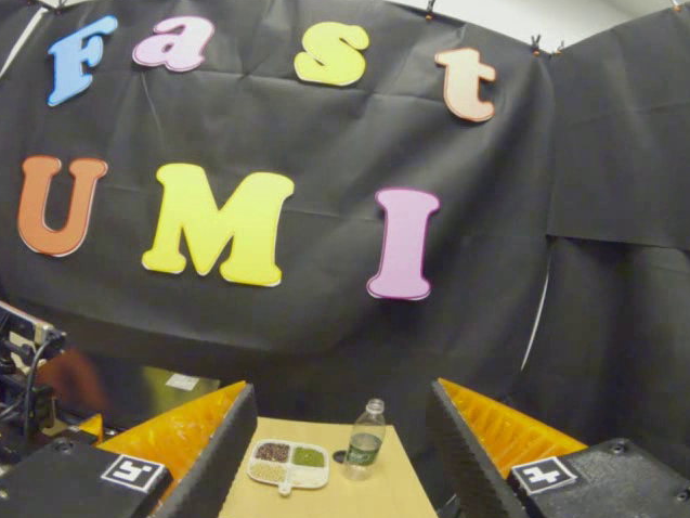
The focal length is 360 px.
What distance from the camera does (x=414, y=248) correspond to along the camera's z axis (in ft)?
2.728

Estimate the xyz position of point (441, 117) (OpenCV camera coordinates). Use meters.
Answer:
(0.253, -0.416, 0.816)

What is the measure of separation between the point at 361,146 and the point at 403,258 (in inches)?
12.72

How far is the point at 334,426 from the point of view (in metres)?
0.781

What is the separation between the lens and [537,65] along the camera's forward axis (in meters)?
0.839

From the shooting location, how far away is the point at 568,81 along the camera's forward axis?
0.777 m

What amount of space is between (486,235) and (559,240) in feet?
0.798

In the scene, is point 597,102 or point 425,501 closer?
point 425,501

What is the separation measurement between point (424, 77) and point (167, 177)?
729 mm

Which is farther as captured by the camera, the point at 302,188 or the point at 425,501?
the point at 302,188

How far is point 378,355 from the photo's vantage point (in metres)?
0.850

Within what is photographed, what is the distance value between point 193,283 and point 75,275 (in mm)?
353

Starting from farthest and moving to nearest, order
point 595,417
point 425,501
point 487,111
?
point 487,111 → point 595,417 → point 425,501

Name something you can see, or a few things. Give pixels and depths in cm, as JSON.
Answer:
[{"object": "divided snack tray", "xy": [288, 464], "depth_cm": 58.9}]

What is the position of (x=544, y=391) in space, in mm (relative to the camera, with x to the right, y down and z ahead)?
(570, 433, 808)

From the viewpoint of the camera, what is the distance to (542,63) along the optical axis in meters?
0.841

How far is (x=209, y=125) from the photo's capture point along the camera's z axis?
0.748m

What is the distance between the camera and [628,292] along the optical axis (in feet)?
2.038
